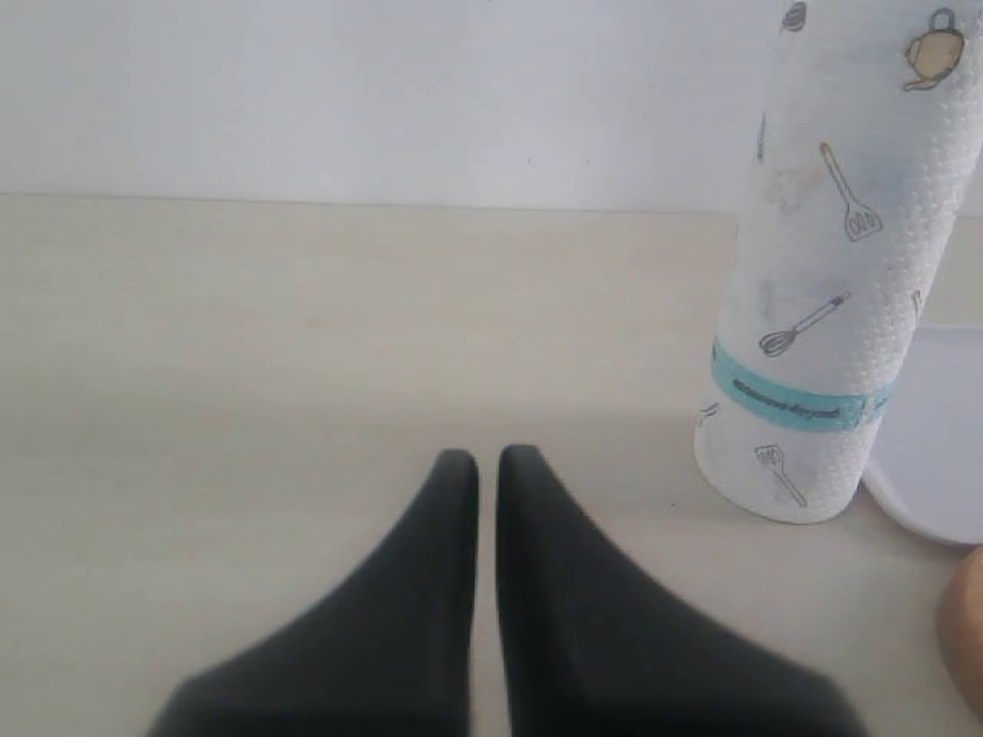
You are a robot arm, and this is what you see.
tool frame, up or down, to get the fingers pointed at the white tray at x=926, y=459 Shift down.
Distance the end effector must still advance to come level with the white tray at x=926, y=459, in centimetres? 25.8 cm forward.
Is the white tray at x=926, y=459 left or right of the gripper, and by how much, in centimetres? 23.2 cm to the right, more or less.
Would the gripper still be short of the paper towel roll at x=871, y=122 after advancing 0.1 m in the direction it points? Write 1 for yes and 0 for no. 1
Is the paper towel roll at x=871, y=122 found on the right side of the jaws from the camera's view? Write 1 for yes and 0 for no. 1
